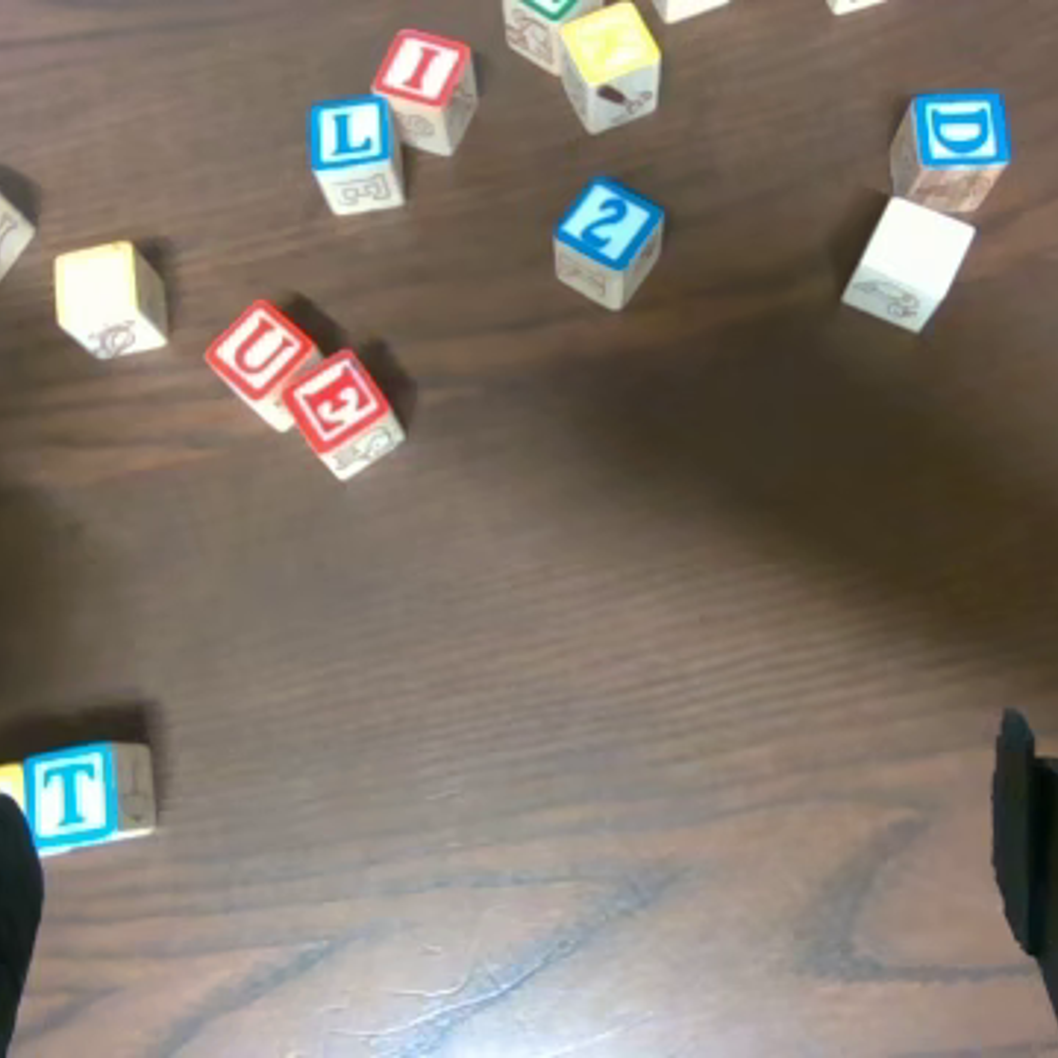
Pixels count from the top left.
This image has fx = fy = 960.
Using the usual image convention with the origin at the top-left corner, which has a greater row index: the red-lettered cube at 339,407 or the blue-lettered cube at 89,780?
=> The blue-lettered cube.
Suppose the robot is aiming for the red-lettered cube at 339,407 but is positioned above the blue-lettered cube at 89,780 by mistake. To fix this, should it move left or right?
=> Right.
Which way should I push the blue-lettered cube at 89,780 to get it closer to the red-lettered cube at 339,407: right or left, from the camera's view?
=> Right.
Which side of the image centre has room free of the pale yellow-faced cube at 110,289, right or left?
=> Right.
